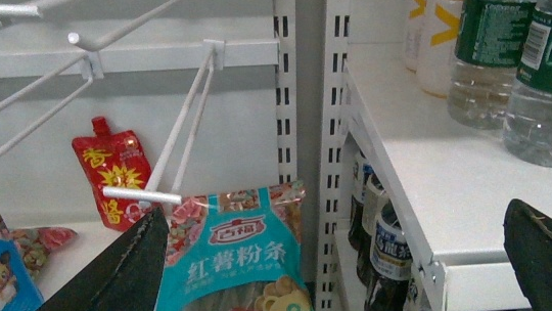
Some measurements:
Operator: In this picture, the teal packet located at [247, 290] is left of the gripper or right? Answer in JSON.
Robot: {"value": "left"}
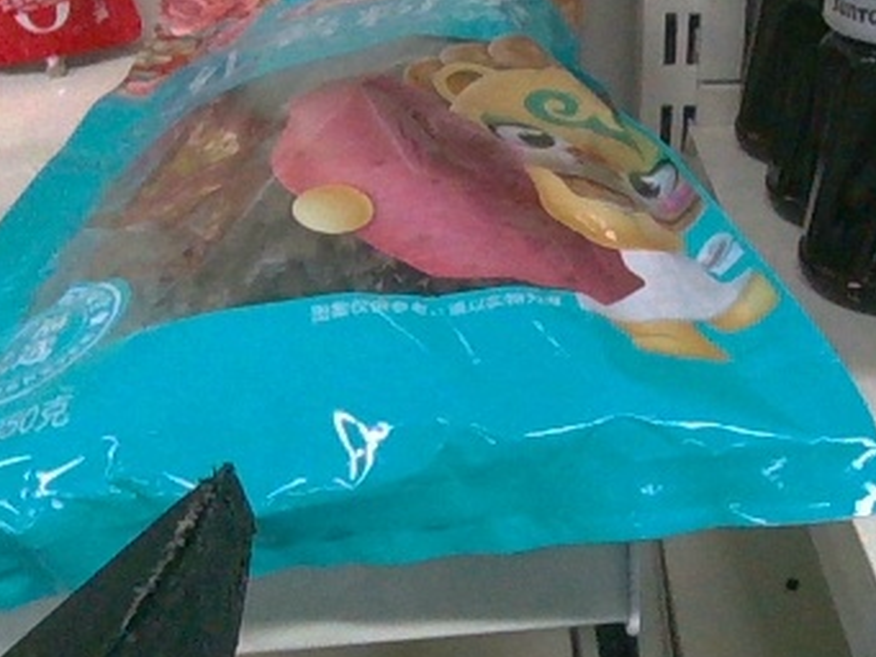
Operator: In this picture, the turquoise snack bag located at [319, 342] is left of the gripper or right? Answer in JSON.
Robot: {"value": "left"}
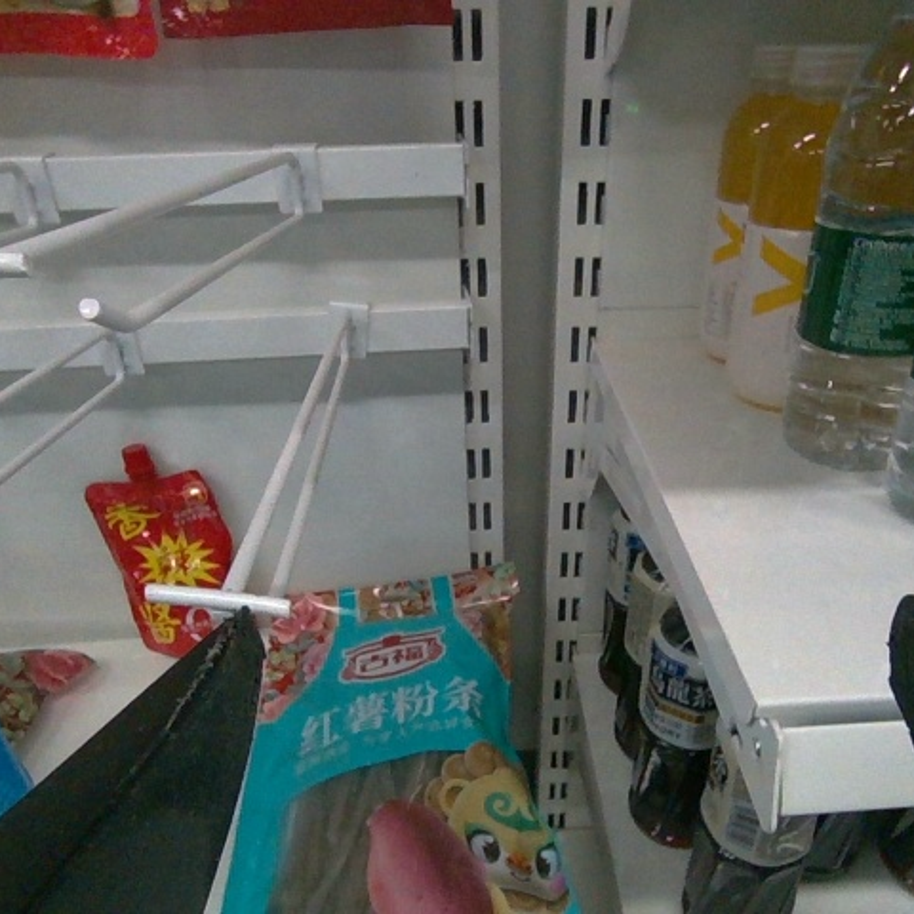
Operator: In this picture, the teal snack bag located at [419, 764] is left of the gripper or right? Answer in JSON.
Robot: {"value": "left"}
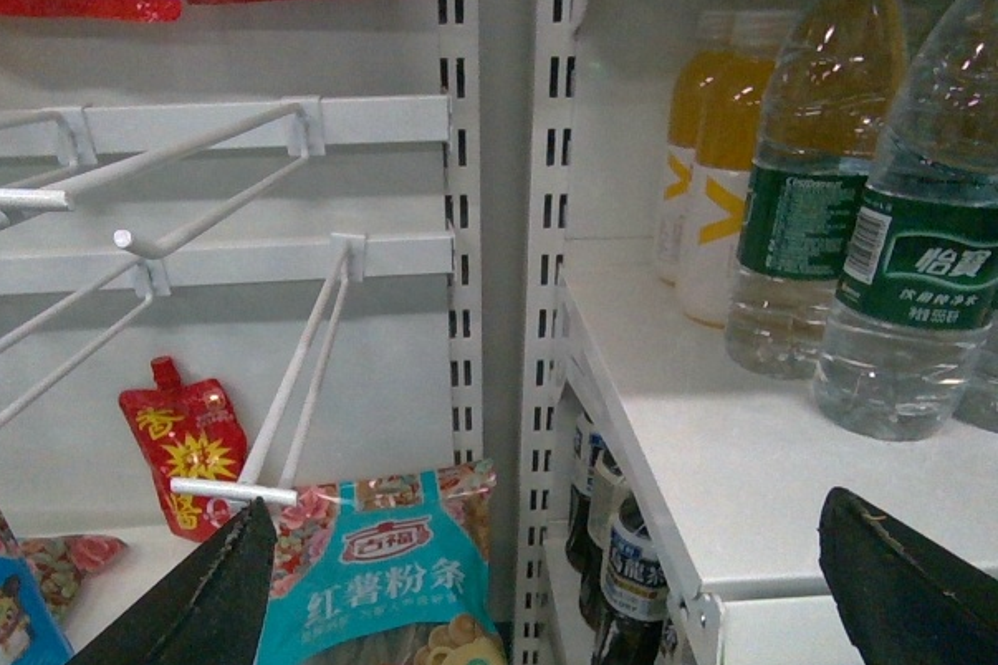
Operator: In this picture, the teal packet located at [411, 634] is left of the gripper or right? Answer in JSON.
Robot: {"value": "left"}
